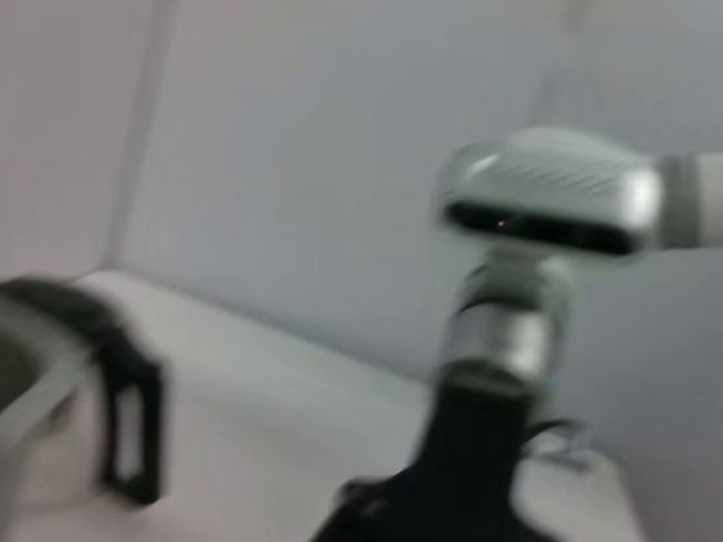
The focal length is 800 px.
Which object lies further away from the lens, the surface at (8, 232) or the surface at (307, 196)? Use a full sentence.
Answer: Comparing the surface at (307, 196) and the surface at (8, 232), the more distant object is the surface at (307, 196).
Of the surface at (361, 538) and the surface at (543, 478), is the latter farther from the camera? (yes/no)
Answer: yes
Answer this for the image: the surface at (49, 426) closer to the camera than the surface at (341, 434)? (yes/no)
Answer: yes
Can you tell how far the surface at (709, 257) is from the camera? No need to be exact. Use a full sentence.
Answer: The surface at (709, 257) has a depth from the camera of 80 cm.
